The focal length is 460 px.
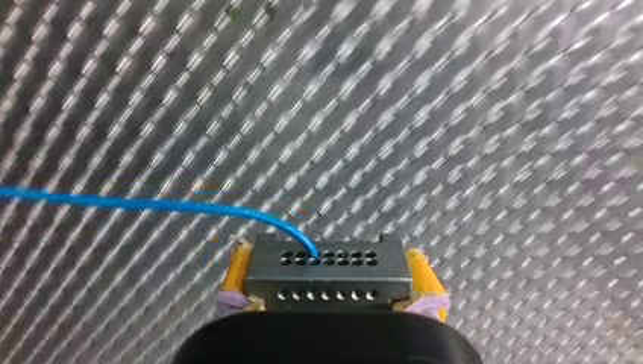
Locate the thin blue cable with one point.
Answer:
[152, 203]

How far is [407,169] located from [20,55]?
0.223 metres

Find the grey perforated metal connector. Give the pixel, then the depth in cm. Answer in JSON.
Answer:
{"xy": [326, 272], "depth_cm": 11.3}

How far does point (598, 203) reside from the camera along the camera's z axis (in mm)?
278

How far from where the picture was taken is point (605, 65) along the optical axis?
23.5 cm

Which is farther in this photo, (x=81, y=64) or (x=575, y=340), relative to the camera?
(x=575, y=340)

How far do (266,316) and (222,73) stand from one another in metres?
0.191

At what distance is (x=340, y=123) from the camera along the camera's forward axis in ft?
0.849

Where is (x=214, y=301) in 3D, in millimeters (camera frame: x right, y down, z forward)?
(-81, 79, 339)

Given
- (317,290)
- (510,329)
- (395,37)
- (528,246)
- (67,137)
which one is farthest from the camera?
(510,329)

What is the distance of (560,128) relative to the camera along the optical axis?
10.01 inches

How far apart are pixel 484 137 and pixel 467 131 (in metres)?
0.011

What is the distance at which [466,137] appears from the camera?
0.260 m

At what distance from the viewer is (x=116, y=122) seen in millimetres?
265

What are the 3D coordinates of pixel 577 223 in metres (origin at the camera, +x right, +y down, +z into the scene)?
(0.158, 0.018, 0.286)

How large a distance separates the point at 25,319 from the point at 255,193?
0.229m

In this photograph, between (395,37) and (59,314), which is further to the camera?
(59,314)

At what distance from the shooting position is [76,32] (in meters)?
0.238

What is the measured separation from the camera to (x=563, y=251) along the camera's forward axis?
11.74 inches
